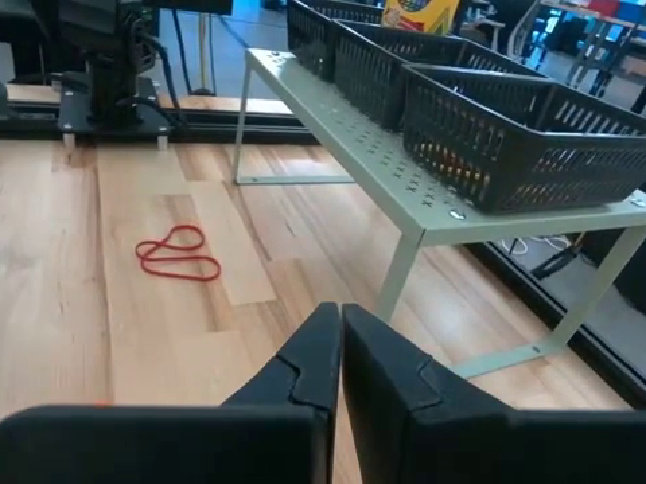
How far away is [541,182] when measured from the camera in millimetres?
238

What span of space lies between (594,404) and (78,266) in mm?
441

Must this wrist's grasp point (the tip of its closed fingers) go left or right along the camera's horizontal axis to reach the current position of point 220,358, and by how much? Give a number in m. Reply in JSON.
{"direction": "left", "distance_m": 0.081}

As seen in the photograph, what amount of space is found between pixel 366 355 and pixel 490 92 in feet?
0.972

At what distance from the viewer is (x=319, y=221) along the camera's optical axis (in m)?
0.496

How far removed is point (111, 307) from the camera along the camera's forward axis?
32.7 centimetres

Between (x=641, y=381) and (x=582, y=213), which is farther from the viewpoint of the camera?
(x=641, y=381)

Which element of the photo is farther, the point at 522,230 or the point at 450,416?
the point at 522,230

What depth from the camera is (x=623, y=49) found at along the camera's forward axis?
9.648 feet

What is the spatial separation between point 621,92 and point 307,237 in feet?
12.389

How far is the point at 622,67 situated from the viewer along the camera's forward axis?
3034 millimetres

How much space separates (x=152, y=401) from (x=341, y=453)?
0.125 m

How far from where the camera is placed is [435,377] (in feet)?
0.221

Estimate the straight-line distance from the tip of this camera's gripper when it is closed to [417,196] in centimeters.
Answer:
15.5

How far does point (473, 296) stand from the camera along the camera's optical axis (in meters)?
0.447

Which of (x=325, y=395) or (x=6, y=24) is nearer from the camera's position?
(x=325, y=395)

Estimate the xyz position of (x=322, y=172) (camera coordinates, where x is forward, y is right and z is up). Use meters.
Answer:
(0.599, -0.002, 0.095)

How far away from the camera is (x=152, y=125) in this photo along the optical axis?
0.541 m

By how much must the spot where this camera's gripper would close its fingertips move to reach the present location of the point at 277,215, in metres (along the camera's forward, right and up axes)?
(0.378, -0.057, 0.049)

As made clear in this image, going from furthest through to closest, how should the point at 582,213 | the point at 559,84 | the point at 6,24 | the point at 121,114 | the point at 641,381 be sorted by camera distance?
the point at 6,24 > the point at 121,114 > the point at 641,381 > the point at 559,84 > the point at 582,213

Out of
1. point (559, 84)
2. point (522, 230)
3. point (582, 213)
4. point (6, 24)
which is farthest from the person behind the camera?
point (6, 24)

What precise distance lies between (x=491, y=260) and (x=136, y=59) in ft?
1.529

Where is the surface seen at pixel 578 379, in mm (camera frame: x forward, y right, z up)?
(382, 220, -119)

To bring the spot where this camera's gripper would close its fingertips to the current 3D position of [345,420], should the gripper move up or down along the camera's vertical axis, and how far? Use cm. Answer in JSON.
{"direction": "down", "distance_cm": 10.2}

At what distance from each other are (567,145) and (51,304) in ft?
1.154

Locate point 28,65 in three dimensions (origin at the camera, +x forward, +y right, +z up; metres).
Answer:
(0.773, -0.542, 0.326)

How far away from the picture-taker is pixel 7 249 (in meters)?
0.349
